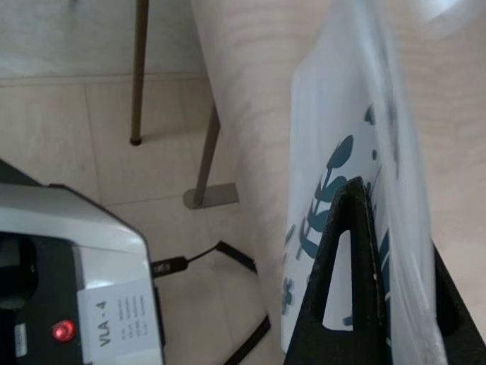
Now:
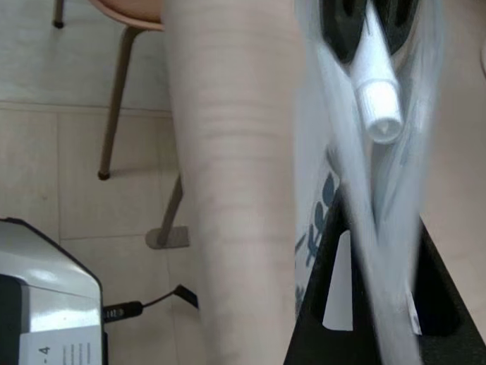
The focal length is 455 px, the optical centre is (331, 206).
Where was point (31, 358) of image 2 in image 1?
[90, 313]
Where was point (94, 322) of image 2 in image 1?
[144, 277]
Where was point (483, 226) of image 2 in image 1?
out of view
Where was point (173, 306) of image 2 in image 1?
[216, 262]
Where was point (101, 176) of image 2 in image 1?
[134, 141]
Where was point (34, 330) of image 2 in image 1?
[89, 286]
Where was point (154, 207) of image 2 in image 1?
[188, 168]
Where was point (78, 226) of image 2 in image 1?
[118, 193]
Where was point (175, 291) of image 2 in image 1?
[216, 247]
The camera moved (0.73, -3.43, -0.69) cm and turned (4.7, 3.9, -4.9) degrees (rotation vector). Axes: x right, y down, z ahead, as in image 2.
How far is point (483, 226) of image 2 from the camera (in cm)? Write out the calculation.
Same point in image 1: out of view, so can't triangulate
Depth by eye ≈ 33.2 cm
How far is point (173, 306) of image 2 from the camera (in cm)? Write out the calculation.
Same point in image 1: (216, 262)
Lens distortion: small
Corrected for the turn = (216, 262) rotated by (-4.7, -3.9, 4.9) degrees = (175, 290)
Disparity in y = 290 − 306 = -16 px
Pixels from centre = 290 − 206 = 84 px
Depth = (focal length × move down − pixels from centre × move ahead) / disparity = (455 × (-3.43) − 84 × (-0.69)) / (-16) = (-1560.65 − (-57.96)) / (-16) = -1502.69 / (-16) = 93.9 cm
